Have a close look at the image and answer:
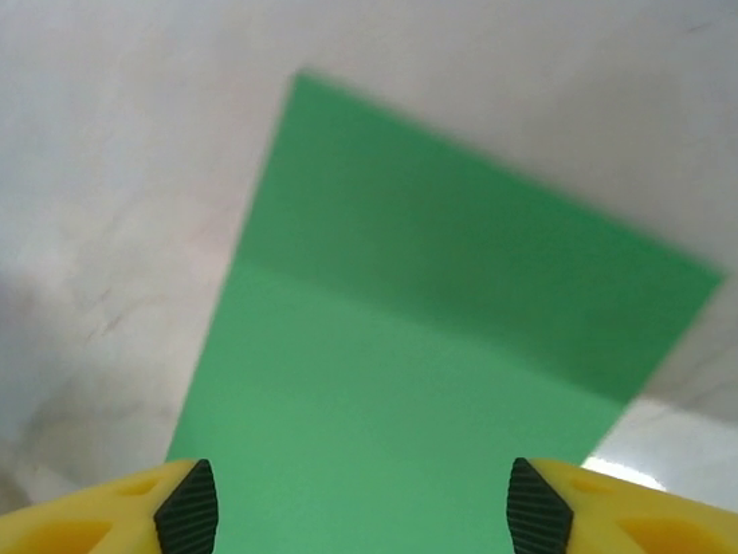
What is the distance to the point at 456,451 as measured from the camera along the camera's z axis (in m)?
0.130

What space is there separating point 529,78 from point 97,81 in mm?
113

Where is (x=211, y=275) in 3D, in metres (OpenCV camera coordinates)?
(-0.043, 0.000, 0.144)

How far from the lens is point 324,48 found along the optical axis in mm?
118

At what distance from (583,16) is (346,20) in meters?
0.048

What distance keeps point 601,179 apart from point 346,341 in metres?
0.069

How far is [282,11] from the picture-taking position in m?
0.120

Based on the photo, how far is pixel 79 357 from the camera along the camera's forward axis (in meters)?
0.171

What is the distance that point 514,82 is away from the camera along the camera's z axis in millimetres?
106

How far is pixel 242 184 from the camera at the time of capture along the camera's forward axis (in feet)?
0.439

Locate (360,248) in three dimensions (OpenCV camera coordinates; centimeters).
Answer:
(-0.2, -0.7, 12.6)

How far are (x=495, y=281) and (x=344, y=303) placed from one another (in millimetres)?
37

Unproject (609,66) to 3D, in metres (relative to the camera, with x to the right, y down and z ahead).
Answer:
(0.045, -0.039, 0.100)

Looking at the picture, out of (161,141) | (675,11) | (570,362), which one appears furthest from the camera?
(161,141)

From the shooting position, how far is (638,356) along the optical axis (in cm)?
11.0

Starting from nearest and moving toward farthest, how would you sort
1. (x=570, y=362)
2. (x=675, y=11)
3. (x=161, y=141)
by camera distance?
(x=675, y=11) → (x=570, y=362) → (x=161, y=141)

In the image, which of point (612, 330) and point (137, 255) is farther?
point (137, 255)

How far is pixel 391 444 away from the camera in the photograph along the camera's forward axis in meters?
0.136

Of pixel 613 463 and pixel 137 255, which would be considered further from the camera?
pixel 137 255

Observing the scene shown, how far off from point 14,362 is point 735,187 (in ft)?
0.715

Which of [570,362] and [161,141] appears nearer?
[570,362]

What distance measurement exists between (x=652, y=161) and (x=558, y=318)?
1.41 inches

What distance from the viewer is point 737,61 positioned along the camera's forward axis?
0.307 feet
